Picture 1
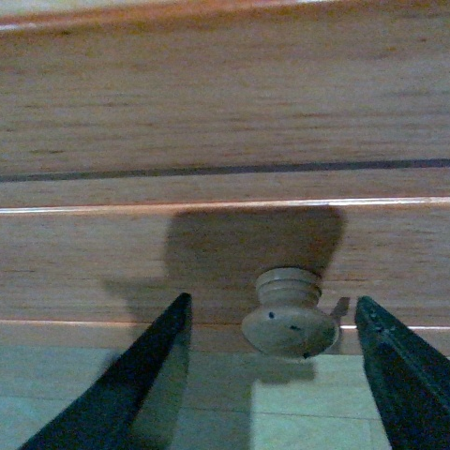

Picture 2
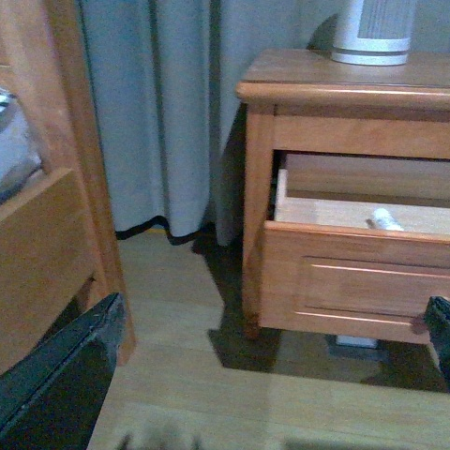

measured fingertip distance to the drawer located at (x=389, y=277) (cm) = 33
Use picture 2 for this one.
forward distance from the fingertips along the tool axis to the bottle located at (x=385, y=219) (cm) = 37
